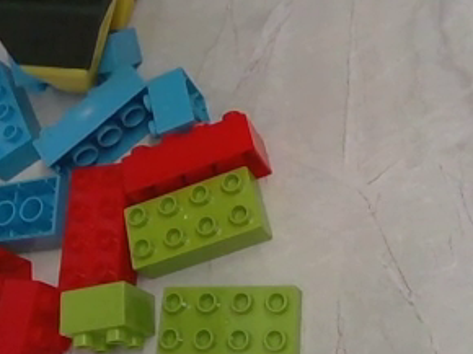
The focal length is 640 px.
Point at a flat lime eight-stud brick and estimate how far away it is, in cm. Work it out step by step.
Pixel: (232, 322)
Edges: (160, 323), (300, 323)
Apparent size = 300 - 160 = 140 px
True size ≈ 6.4 cm
Depth = focal length * true size / apparent size = 640 * 6.4 / 140 = 29.3 cm
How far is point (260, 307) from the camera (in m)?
0.28
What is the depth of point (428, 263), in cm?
27.6
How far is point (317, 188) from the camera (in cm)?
30.4
